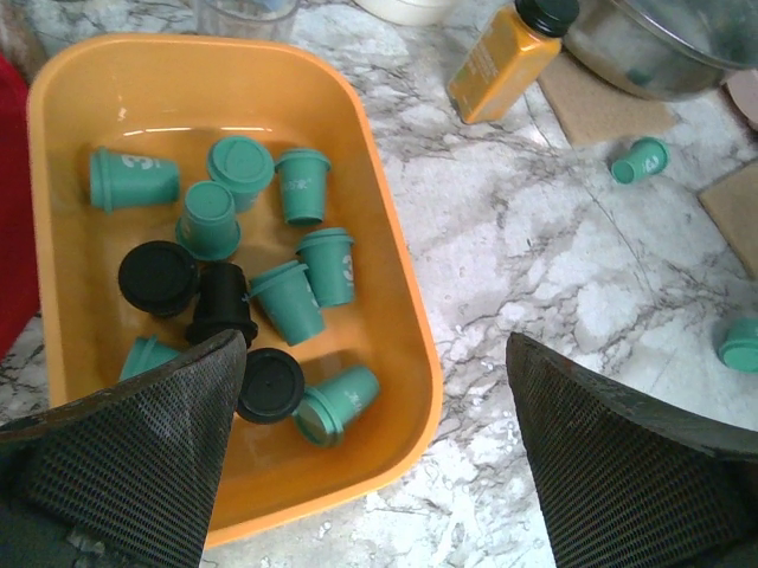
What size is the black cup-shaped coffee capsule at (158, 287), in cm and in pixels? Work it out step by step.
True span ≈ 3.6 cm
Edges: (158, 241), (158, 316)
Span in the image = 316 − 241 = 75 px
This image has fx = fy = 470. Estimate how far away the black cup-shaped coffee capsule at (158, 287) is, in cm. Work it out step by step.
Distance from the camera = focal length × true span ÷ span in the image = 470 × 3.6 ÷ 75 = 22.6 cm
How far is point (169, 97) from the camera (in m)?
0.268
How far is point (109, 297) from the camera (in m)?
0.243
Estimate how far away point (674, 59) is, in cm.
38.5
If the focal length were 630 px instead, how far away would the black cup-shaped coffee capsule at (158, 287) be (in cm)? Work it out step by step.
Distance from the camera = focal length × true span ÷ span in the image = 630 × 3.6 ÷ 75 = 30.2 cm
